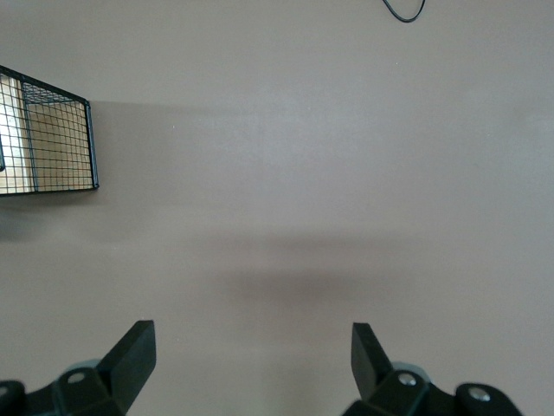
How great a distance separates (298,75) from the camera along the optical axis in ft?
1.861

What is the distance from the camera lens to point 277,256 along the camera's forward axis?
23.69 inches

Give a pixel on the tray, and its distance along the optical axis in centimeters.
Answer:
(52, 134), 49.7 centimeters

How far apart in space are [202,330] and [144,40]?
1.722ft

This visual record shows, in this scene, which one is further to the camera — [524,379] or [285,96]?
[524,379]

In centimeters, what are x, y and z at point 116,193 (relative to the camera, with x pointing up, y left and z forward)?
(2.8, 29.3, 60.0)

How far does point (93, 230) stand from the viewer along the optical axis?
23.96 inches

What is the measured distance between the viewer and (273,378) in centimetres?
62.9

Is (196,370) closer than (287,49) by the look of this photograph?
No

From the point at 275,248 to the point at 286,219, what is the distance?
5.5 centimetres

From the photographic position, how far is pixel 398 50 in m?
0.558

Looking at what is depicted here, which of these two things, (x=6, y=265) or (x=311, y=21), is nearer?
(x=311, y=21)

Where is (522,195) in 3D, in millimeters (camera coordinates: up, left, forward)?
(24, -423, 577)

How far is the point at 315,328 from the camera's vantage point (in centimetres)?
61.5

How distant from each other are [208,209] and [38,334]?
16.27 inches

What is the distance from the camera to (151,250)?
0.609 meters

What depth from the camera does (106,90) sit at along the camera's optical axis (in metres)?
0.580

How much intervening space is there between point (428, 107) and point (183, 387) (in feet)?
2.223
